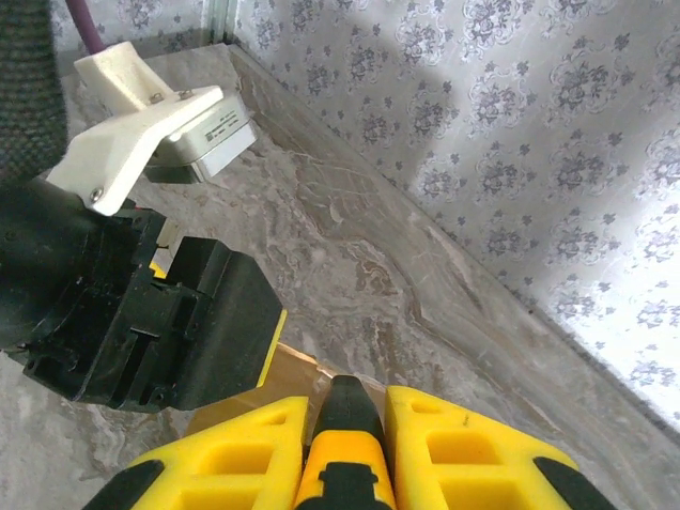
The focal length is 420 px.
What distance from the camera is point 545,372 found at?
485mm

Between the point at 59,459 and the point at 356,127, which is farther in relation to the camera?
the point at 356,127

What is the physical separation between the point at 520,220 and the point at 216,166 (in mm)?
436

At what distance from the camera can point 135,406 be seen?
0.133 meters

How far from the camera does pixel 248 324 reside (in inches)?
6.50

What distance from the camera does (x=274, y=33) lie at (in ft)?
2.035

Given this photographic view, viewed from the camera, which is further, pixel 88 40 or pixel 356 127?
pixel 356 127

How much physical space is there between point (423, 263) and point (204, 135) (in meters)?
0.391

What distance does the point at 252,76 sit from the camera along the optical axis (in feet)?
2.024

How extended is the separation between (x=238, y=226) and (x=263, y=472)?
406mm

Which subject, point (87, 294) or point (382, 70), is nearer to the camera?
point (87, 294)

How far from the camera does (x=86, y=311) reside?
0.424ft

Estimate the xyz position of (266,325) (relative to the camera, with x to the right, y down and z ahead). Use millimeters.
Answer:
(-31, 29, 175)

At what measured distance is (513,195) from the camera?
1.643 feet

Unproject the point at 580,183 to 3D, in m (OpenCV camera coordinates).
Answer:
(0.259, -0.077, 0.447)

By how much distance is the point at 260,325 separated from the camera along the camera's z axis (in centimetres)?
17.1

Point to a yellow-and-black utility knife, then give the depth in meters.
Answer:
(345, 447), 0.065 meters

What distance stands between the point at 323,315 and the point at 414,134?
27.8cm
